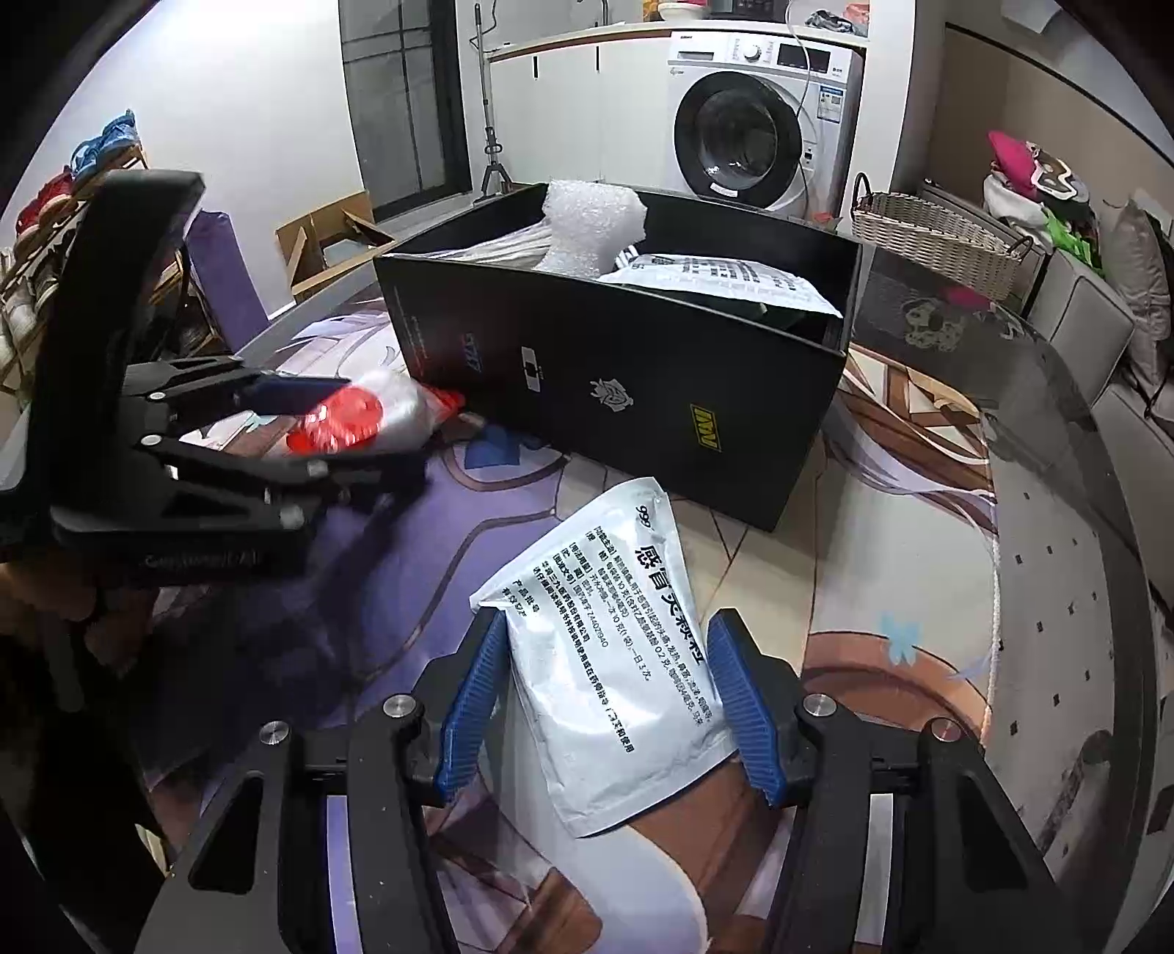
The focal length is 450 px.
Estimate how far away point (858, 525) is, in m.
0.15
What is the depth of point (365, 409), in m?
0.16
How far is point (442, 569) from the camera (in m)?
0.14
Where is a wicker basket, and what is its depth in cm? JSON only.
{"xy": [910, 227], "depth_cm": 65.2}
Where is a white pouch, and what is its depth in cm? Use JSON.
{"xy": [621, 704], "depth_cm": 10.8}
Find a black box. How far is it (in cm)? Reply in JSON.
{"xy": [711, 402], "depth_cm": 12.4}
